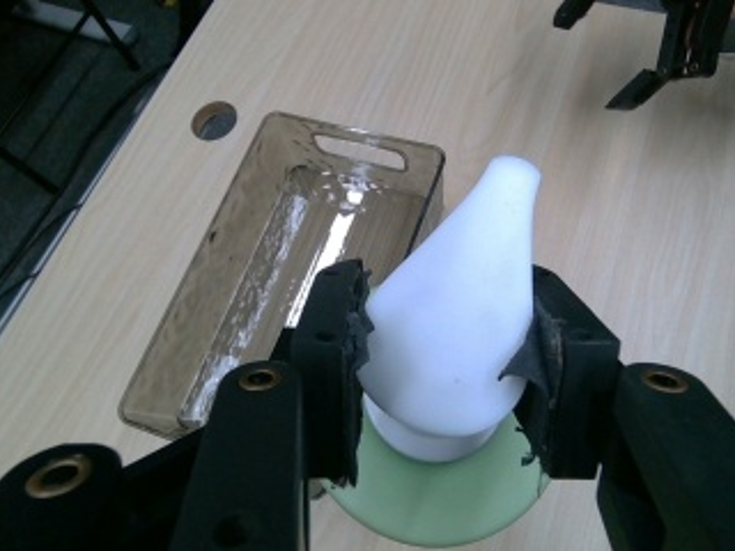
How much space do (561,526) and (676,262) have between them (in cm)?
22.7

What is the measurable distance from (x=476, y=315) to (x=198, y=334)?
0.358m

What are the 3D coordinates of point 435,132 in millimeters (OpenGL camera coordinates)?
(65, 138, -477)

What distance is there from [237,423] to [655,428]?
53mm

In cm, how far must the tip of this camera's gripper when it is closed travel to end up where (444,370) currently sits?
2.4

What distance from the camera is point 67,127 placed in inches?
56.66

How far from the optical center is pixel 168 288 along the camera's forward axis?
0.459 meters

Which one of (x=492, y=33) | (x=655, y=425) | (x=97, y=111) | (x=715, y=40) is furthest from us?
(x=97, y=111)

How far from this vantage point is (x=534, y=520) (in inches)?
13.62

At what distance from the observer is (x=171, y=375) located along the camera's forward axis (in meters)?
0.388

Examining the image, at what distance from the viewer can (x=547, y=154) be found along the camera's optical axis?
1.477ft

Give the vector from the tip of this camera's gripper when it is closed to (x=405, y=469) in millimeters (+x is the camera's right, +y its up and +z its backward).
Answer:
(-4, -43, -17)

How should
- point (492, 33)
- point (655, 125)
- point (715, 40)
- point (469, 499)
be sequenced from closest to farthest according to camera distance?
point (469, 499) < point (715, 40) < point (655, 125) < point (492, 33)

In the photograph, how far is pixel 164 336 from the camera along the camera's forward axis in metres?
0.366

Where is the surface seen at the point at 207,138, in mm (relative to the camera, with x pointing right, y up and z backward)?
(-164, 141, -521)

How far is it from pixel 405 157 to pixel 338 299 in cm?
33.1

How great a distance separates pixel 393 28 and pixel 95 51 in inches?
54.09

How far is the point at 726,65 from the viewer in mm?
457

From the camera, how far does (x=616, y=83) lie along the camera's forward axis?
1.533ft

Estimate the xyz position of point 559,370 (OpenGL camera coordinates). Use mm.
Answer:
(31, -15, -79)

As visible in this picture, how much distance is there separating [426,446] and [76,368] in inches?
16.62

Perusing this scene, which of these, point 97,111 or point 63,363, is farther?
point 97,111

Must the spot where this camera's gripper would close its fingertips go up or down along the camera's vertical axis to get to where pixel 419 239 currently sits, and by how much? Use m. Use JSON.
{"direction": "up", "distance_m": 0.034}

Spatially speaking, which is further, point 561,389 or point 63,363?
point 63,363

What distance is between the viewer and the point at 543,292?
9.7 cm

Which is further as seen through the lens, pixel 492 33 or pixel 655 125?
pixel 492 33

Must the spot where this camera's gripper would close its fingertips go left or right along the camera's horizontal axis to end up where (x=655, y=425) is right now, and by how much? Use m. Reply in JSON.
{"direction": "right", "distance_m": 0.022}
